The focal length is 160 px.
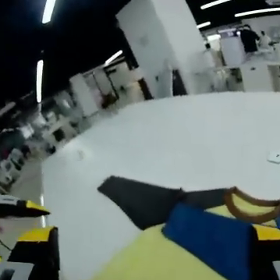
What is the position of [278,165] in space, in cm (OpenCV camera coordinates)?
(35.2, 5.4, 30.9)

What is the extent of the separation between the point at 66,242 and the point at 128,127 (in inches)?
32.19

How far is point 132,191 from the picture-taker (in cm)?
48.7

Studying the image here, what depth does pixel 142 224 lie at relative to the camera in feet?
1.164

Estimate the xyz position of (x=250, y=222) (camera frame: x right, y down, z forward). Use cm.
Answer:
(20.8, 15.1, 23.3)

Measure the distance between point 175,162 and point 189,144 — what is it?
0.353 ft

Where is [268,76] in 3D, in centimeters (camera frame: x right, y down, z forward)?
(162.1, -87.7, 155.0)

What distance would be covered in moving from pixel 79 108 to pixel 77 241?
684.5 centimetres

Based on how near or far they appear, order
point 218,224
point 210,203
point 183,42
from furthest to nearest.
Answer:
point 183,42, point 210,203, point 218,224

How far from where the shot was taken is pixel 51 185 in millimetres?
833

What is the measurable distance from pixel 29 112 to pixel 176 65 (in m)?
5.162

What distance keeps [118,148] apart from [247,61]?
7.445 ft

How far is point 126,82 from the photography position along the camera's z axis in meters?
7.878

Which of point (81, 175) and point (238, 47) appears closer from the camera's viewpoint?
point (81, 175)

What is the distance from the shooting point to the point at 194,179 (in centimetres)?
42.3

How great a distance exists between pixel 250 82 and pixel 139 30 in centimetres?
217.5

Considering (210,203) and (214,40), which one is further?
(214,40)

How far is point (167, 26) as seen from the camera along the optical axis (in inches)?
91.10

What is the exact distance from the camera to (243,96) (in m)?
0.790

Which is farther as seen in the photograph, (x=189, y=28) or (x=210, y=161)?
(x=189, y=28)

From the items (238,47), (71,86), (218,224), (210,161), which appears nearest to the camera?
(218,224)

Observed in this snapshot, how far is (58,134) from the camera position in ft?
18.704

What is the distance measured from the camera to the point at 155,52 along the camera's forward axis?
275.3 cm
